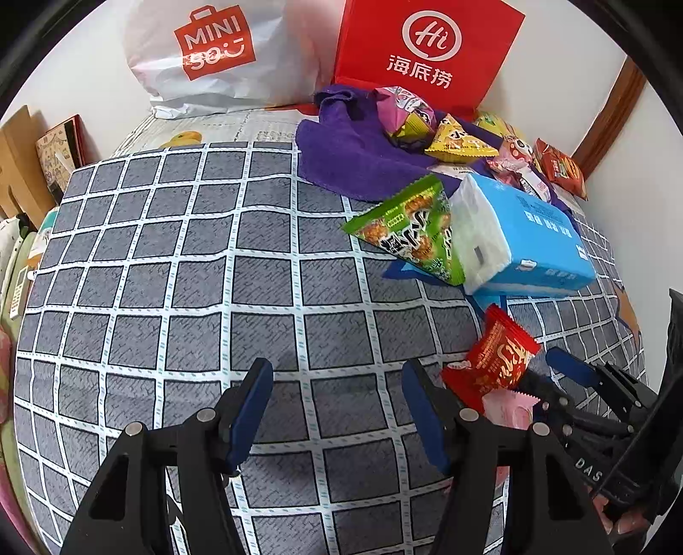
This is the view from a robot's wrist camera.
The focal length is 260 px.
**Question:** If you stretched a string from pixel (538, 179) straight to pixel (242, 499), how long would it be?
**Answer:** About 44.0 centimetres.

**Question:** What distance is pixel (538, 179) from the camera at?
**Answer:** About 25.1 centimetres.

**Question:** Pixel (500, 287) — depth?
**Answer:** About 17.3 centimetres.

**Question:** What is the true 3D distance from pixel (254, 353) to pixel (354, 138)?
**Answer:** About 17.7 centimetres.

